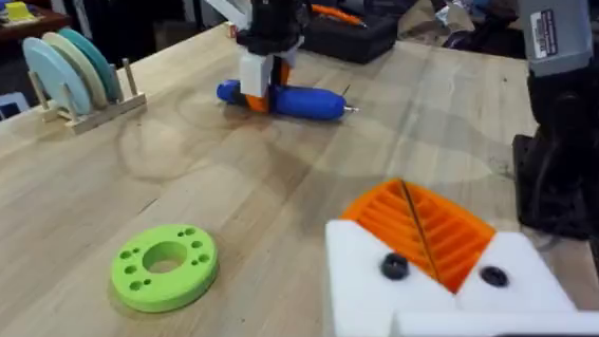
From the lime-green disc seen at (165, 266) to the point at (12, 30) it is 139.9 centimetres.
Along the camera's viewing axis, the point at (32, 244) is 38.0 centimetres out.
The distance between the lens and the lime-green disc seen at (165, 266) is 35.4 centimetres.
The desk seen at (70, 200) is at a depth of 43.4 centimetres.
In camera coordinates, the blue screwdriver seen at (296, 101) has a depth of 57.9 centimetres.
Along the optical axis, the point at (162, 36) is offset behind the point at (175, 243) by 209.8 centimetres.
